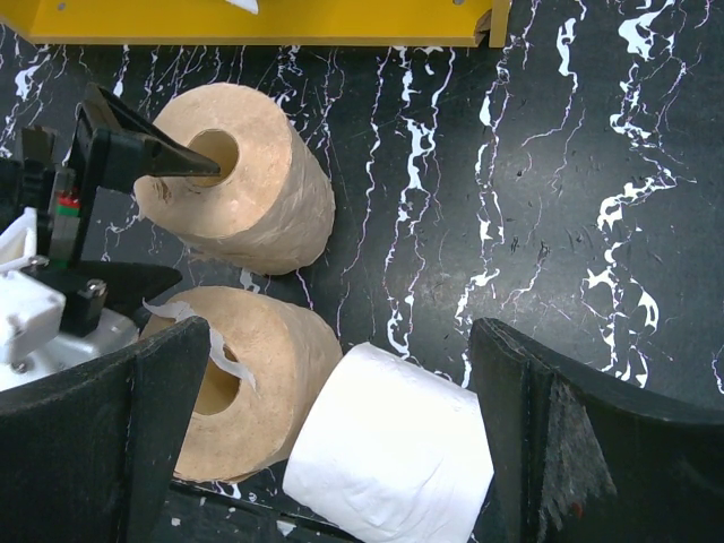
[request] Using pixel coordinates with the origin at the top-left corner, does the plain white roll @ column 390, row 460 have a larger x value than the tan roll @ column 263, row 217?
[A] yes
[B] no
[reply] [A]
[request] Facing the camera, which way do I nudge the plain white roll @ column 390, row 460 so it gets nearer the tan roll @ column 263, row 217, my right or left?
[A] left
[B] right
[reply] [B]
